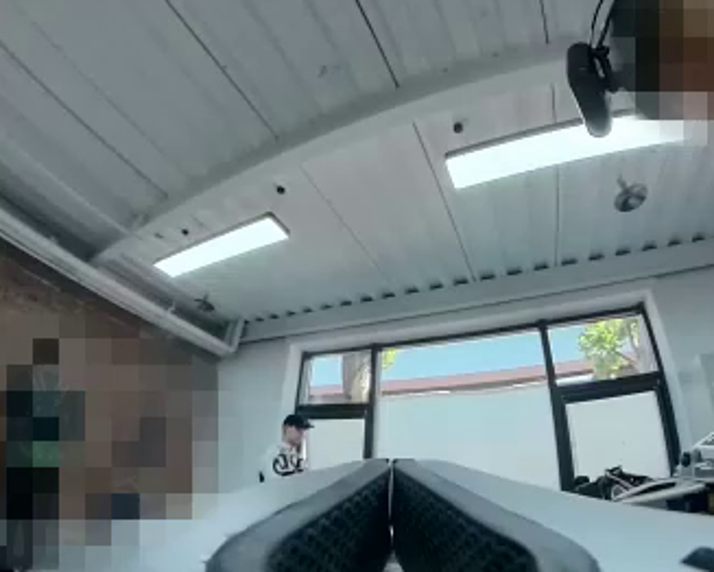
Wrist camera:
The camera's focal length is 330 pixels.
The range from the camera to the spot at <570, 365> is 236 cm.
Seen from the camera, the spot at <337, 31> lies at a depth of 122 cm.
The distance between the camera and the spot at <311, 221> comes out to 229 cm.
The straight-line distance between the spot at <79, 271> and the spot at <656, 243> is 473 cm.
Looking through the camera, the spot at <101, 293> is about 269 cm away.
